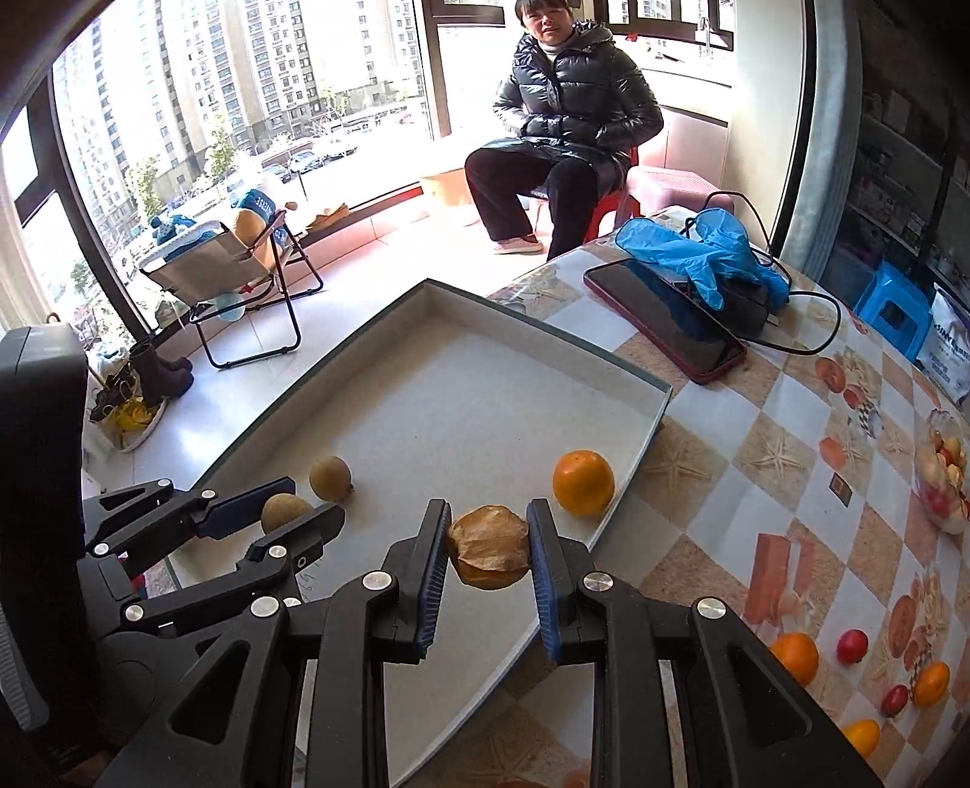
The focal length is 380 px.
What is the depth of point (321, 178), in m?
1.517
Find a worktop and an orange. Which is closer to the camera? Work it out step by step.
Worktop: at (789, 461), depth ≈ 20.8 cm
Orange: at (584, 482), depth ≈ 18.4 cm
Depths: 18.4 < 20.8
Closer to the camera: orange
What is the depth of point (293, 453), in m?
0.237
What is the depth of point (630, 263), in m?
0.350
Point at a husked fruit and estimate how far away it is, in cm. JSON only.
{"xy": [490, 548], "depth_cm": 10.9}
